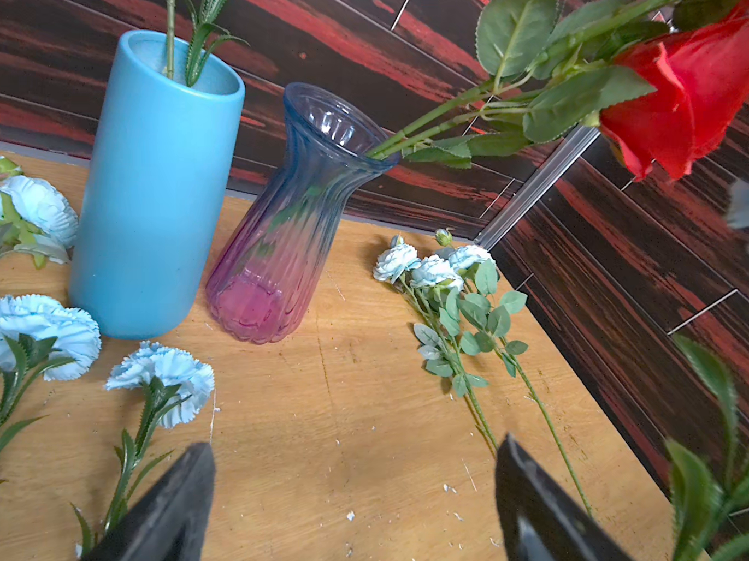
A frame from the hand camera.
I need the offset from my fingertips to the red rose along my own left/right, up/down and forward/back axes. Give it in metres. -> 0.140 meters to the right, 0.073 meters up and 0.101 meters forward
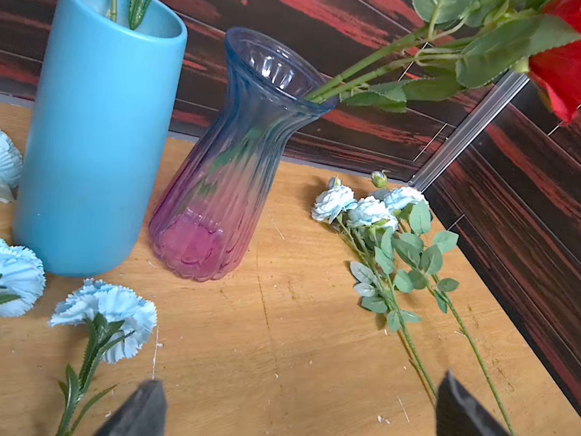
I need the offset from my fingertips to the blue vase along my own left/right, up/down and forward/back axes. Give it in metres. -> 0.120 meters to the left, 0.026 meters up and 0.158 meters forward
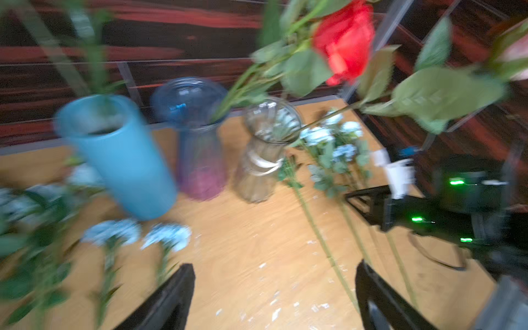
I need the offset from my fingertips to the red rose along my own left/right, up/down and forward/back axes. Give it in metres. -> 0.067 meters to the right, 0.108 meters up and 0.131 meters forward
